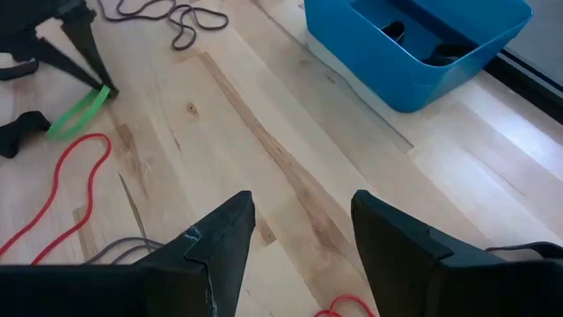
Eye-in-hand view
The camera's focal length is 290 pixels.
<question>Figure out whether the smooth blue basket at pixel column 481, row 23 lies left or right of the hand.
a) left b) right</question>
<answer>b</answer>
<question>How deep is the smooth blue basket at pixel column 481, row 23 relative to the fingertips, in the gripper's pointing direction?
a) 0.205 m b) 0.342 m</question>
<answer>a</answer>
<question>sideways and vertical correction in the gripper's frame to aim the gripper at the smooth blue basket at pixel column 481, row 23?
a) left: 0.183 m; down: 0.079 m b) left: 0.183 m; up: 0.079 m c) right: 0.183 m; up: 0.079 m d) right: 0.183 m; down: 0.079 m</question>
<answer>c</answer>
